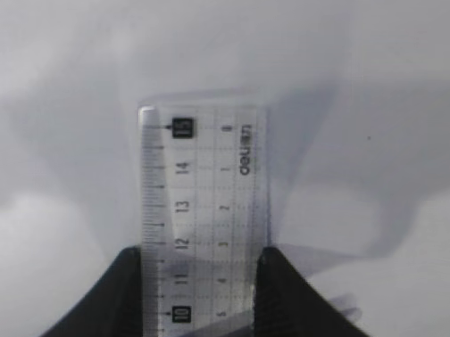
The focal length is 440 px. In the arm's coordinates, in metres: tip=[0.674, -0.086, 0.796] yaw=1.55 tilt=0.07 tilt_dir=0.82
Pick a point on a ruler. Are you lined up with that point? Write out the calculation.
Ruler: at (204, 168)
Going straight down, the gripper lands at: (196, 261)
Offset right in the image ≈ 0.002 m
Offset up in the image ≈ 0.027 m
Image right, in the arm's axes = (cos(yaw), sin(yaw)) = (cos(1.55), sin(1.55)) = (0.021, 1.000)
Image up, in the arm's axes = (-sin(yaw), cos(yaw)) = (-1.000, 0.021)
Move = offset right * image right + offset up * image up = 0.002 * (0.021, 1.000) + 0.027 * (-1.000, 0.021) = (-0.027, 0.003) m
New position = tip + move = (0.674, -0.086) + (-0.027, 0.003) = (0.647, -0.083) m
Length of the move = sqrt((-0.027)^2 + 0.003^2) = 0.027 m
Lined up (within 0.02 m)? 0.027 >= 0.02, so no
